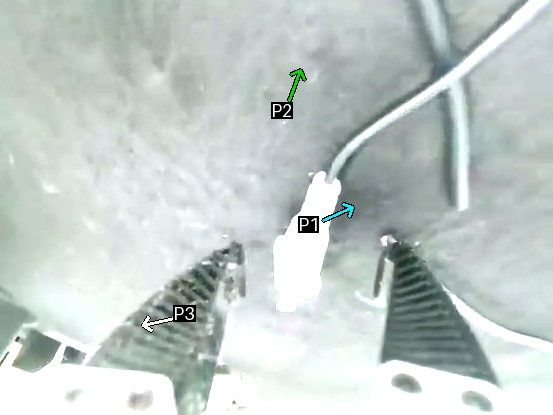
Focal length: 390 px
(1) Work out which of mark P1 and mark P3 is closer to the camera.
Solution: mark P3
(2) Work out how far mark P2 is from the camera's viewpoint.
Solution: 0.100 m
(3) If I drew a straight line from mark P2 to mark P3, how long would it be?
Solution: 0.073 m
